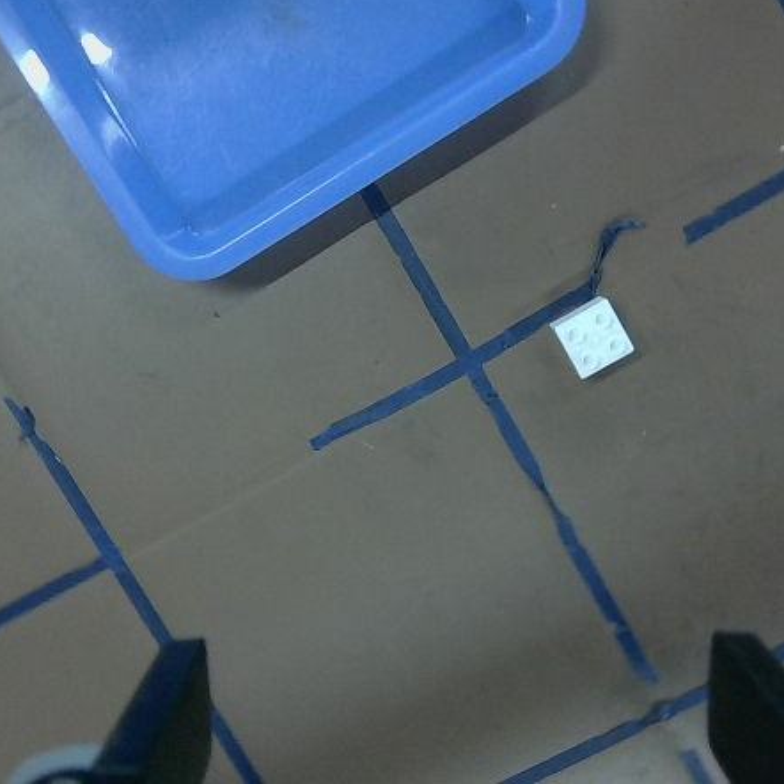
Looking down the gripper's axis, the fingertips are behind the blue tray at (235,78) by 309 mm.
The sideways and vertical offset from the gripper's axis to the white block at (593,336) is 93 mm to the right and 38 mm up.
Along the camera's viewing axis, the white block at (593,336) is 439 mm out.
Relative to the gripper, the blue tray at (235,78) is on the left.
On the wrist cam picture, the blue tray at (235,78) is away from where the fingers aim, vertically, by 177 mm up.
